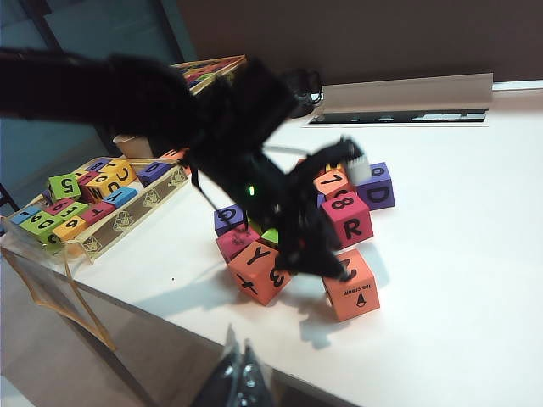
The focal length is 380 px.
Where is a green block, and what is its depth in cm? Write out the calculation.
Location: (63, 186)
Opposite edges: (61, 175), (65, 196)
Apparent size = √((65 - 61)² + (196 - 175)²) = 21 px
Physical size ≈ 4.9 cm
Distance = focal length × physical size / apparent size = 380 × 4.9 / 21 = 88.7 cm
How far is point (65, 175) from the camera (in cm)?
83.7
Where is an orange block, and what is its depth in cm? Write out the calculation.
Location: (353, 297)
Opposite edges: (326, 293), (373, 275)
Apparent size = √((373 - 326)² + (293 - 275)²) = 50 px
Physical size ≈ 5.3 cm
Distance = focal length × physical size / apparent size = 380 × 5.3 / 50 = 40.3 cm
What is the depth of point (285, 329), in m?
0.446
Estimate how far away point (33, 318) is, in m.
1.782
